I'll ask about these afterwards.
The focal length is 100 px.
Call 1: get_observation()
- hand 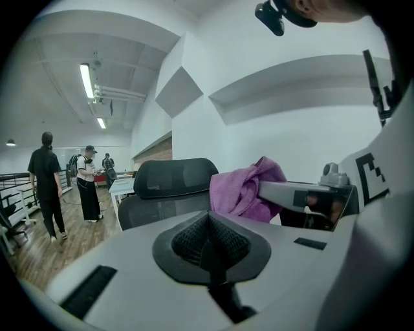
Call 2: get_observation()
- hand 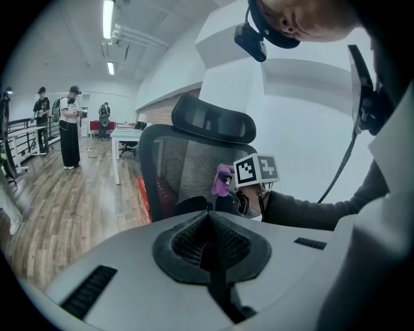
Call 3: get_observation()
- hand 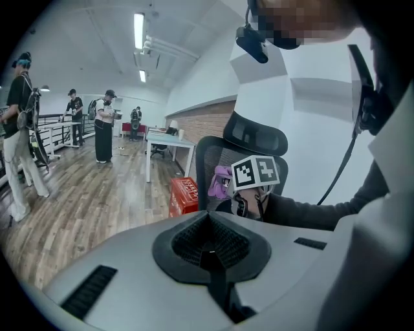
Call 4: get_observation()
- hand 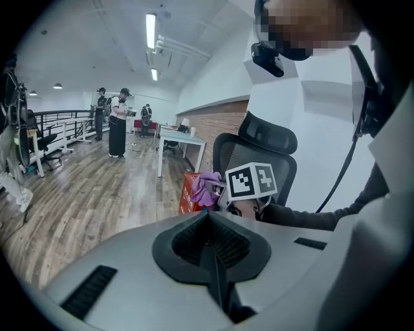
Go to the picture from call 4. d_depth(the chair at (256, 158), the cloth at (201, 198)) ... 13.7 cm.
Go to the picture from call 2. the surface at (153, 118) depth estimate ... 202.1 cm.
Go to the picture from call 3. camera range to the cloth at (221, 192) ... 34.3 cm.
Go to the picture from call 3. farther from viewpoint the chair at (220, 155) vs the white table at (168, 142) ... The white table.
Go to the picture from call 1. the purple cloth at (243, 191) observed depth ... 13.7 cm.
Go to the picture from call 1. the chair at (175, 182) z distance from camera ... 42.5 cm.
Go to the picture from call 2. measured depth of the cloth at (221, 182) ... 35.0 cm.
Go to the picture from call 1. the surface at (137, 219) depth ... 31.3 cm.
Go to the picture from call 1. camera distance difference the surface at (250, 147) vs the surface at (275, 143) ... 9.8 cm.
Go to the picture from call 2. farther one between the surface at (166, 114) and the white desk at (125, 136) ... The surface at (166, 114).
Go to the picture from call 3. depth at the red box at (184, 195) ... 69.2 cm.
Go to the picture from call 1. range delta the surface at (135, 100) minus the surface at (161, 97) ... 134.7 cm.
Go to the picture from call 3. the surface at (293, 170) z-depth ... 51.9 cm.
